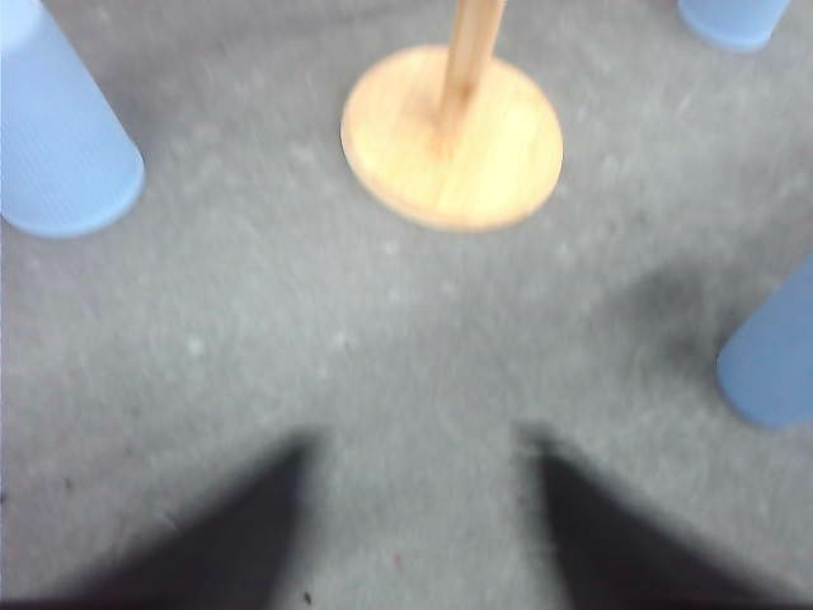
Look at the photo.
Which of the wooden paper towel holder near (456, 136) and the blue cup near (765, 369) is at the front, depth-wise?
The blue cup.
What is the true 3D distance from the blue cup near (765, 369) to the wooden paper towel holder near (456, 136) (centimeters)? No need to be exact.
I get 23 centimeters.
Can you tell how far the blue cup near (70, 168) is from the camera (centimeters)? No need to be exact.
The depth is 31 centimeters.
